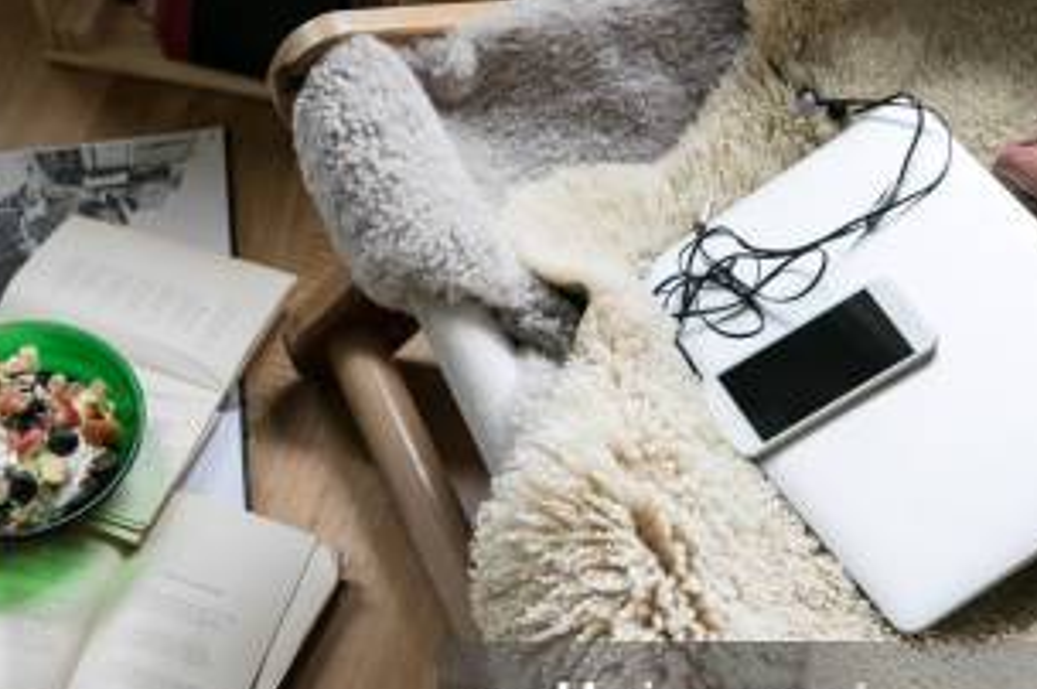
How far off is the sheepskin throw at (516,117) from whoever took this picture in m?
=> 2.06
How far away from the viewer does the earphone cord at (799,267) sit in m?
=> 1.96
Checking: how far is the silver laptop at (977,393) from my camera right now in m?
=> 1.88
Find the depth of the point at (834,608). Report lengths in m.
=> 1.86
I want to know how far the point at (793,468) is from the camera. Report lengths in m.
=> 1.90
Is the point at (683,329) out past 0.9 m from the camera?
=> Yes.
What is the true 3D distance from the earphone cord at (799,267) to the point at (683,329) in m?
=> 0.09
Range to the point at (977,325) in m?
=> 1.90
